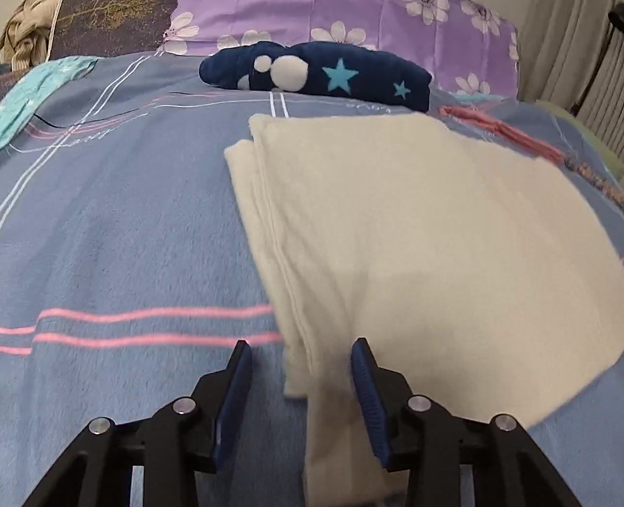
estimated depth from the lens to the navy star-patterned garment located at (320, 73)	393 mm
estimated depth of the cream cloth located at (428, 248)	164 mm
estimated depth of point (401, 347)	122 mm
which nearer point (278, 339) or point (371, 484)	Point (371, 484)
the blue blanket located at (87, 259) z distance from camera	138 mm
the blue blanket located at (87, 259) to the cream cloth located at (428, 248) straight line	199 mm
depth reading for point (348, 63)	381 mm
